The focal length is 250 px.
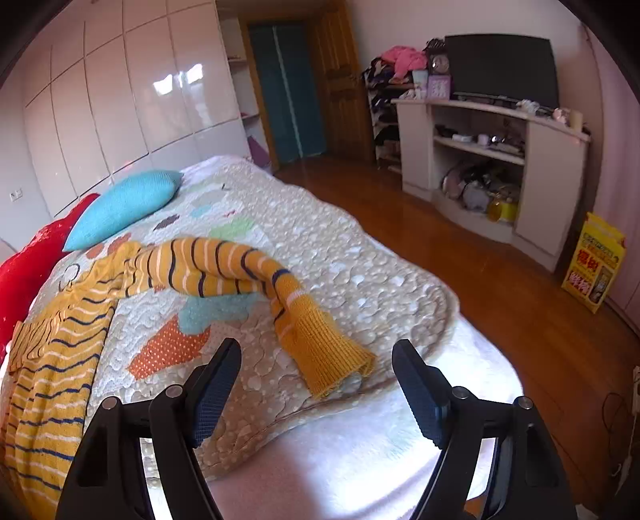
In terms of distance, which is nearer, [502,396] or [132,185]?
[502,396]

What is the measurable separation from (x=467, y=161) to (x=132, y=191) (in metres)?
1.743

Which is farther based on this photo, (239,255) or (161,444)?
(239,255)

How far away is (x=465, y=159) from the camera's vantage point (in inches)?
49.50

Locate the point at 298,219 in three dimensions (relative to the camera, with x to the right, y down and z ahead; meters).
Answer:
(-0.026, -0.083, 0.350)

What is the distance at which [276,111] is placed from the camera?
254.8cm

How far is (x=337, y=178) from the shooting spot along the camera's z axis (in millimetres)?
2114

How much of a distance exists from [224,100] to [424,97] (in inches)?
63.57

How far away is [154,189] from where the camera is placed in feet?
1.810

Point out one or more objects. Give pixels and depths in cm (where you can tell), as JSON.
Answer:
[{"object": "yellow bag", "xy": [596, 268]}, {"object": "wood floor", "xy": [440, 248], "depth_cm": 110.3}, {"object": "plain yellow cuff", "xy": [332, 356], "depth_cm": 14.4}, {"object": "TV stand", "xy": [492, 168], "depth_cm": 111.0}]

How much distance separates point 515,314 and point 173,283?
42.08 inches

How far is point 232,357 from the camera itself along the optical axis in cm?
9.8

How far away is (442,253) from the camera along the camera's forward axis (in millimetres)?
1076

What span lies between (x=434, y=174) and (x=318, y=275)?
1436 millimetres

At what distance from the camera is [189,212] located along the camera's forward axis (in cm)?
50.5

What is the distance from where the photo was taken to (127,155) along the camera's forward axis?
1.460m

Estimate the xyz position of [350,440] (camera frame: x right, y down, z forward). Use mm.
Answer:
(22, 103, 129)

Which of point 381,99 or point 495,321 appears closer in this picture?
point 495,321
